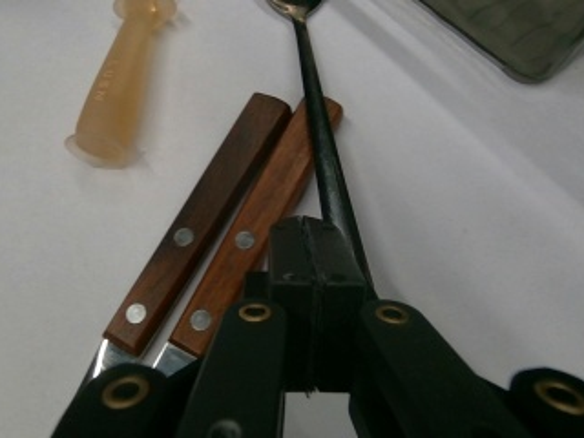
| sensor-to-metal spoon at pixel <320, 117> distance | 13.9 cm. |
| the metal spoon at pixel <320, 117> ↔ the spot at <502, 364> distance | 9.4 cm. |
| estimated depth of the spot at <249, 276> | 8.8 cm. |
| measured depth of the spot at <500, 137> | 14.8 cm. |
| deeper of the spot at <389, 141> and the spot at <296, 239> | The spot at <389, 141>. |
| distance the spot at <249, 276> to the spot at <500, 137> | 11.2 cm. |
